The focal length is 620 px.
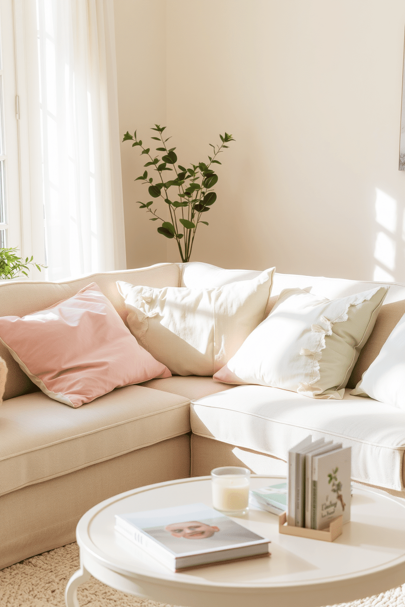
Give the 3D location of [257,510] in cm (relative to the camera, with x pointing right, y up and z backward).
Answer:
(12, -45, -134)

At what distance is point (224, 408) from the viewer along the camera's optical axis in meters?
2.13

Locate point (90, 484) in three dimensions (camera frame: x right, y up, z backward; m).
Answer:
(-0.36, -0.57, -1.97)

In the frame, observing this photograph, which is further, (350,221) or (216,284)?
(350,221)

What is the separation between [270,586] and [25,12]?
126 inches

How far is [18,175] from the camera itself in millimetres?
3365

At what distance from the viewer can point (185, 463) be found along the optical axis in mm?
2268

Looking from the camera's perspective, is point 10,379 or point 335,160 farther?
point 335,160

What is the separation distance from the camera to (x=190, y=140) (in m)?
4.29

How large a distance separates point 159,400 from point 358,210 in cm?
194

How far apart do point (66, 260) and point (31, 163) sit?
56 centimetres

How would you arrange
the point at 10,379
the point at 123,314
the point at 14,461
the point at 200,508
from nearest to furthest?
the point at 200,508 < the point at 14,461 < the point at 10,379 < the point at 123,314

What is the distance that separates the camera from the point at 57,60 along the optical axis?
3.41 m

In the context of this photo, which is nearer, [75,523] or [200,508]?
[200,508]

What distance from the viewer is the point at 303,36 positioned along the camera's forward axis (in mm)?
3646

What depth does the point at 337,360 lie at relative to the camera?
2186 millimetres

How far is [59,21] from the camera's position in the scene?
3406 millimetres

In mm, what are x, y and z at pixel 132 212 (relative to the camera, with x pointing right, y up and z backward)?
(-472, 616, -4211)

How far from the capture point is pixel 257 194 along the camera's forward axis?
13.1 feet

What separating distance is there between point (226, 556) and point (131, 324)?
1597 millimetres

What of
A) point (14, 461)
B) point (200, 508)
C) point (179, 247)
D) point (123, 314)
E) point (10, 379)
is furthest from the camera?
point (179, 247)

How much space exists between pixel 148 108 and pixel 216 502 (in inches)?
134

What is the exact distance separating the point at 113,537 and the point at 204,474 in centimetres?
105
